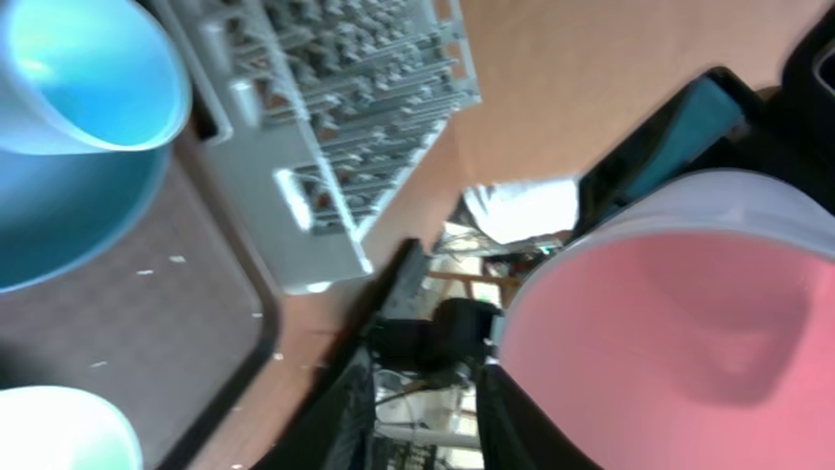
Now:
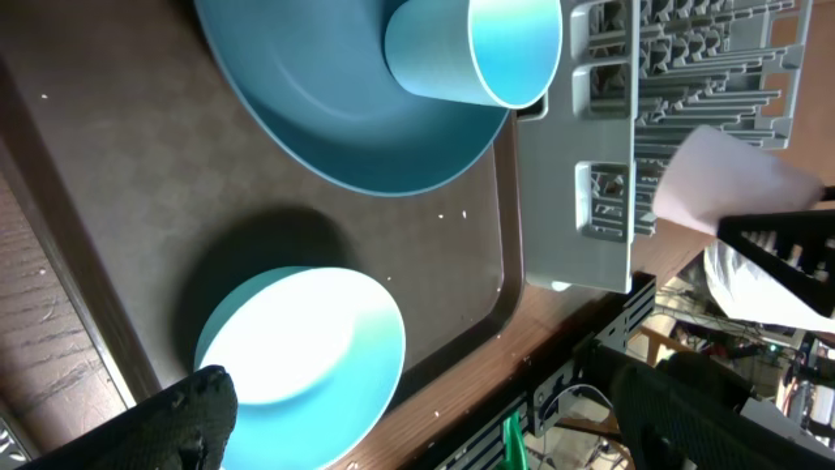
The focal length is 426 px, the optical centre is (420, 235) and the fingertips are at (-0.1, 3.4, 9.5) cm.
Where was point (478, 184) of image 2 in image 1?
[182, 222]
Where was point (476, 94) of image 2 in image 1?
[79, 146]
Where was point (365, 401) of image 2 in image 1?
out of view
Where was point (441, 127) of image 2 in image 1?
[89, 181]
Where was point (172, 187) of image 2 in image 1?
out of view
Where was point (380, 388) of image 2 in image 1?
out of view
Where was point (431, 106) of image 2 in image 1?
[63, 163]
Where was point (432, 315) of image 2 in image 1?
[182, 374]
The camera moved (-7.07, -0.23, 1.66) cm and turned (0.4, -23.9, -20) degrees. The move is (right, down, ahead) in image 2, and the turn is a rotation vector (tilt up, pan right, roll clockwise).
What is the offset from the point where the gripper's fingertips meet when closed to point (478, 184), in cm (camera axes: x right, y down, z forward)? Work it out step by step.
Same point in image 1: (182, 222)
Lens distortion: small
Corrected for the turn = (182, 222) rotated by (-0.4, 23.9, 20) degrees = (393, 184)
Shift in x = 393 - 478 = -85 px
Pixels from centre = 393 - 420 = -27 px
Depth = (focal length * move right - pixels from centre * move ahead) / shift = (426 * (-7.07) - (-27) * 1.66) / (-85) = (-3011.82 - (-44.82)) / (-85) = -2967 / (-85) = 34.9 cm
Right of the camera = (x - centre x) * depth / focal length = (478 - 420) * 34.9 / 426 = 4.8 cm
Down from the camera = (y - centre y) * depth / focal length = (184 - 235) * 34.9 / 426 = -4.2 cm
From the fingertips = (right, down, depth) - fingertips = (4.8, -4.2, 34.9) - (-0.1, 3.4, 9.5) = (4.9, -7.6, 25.4) cm
If I closed now, would that point be between the fingertips? no
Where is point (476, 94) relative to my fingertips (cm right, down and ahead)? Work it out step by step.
Same point in image 1: (79, 146)
Lens distortion: small
Corrected for the turn = (79, 146) rotated by (-0.4, 23.9, 20) degrees = (343, 101)
Shift in x = 343 - 476 = -133 px
Pixels from centre = 343 - 420 = -77 px
Depth = (focal length * move right - pixels from centre * move ahead) / shift = (426 * (-7.07) - (-77) * 1.66) / (-133) = (-3011.82 - (-127.82)) / (-133) = -2884 / (-133) = 21.7 cm
Right of the camera = (x - centre x) * depth / focal length = (476 - 420) * 21.7 / 426 = 2.9 cm
Down from the camera = (y - centre y) * depth / focal length = (94 - 235) * 21.7 / 426 = -7.2 cm
From the fingertips = (right, down, depth) - fingertips = (2.9, -7.2, 21.7) - (-0.1, 3.4, 9.5) = (3.0, -10.6, 12.2) cm
If I closed now, would that point be between the fingertips? no
